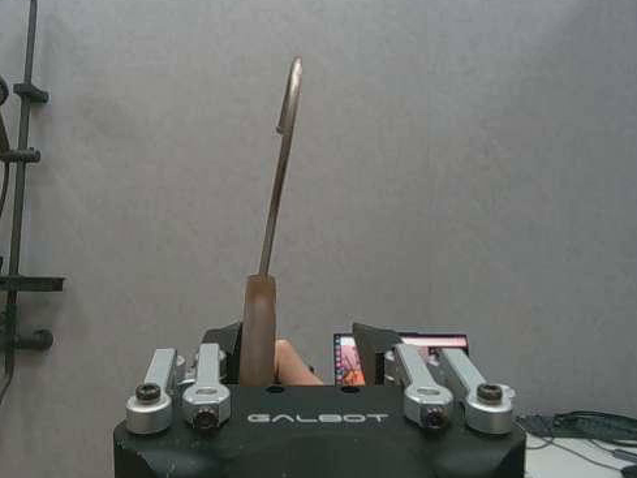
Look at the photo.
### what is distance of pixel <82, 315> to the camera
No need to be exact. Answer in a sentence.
Pixel <82, 315> sits 1.42 m from the camera.

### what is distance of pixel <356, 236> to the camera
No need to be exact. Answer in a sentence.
Pixel <356, 236> sits 1.49 m from the camera.

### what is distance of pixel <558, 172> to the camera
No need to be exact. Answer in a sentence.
Pixel <558, 172> sits 1.54 m from the camera.

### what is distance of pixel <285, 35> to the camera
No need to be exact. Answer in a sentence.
Pixel <285, 35> sits 1.51 m from the camera.

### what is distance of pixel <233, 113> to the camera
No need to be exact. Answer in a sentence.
Pixel <233, 113> sits 1.49 m from the camera.

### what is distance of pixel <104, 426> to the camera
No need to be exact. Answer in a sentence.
Pixel <104, 426> sits 1.40 m from the camera.

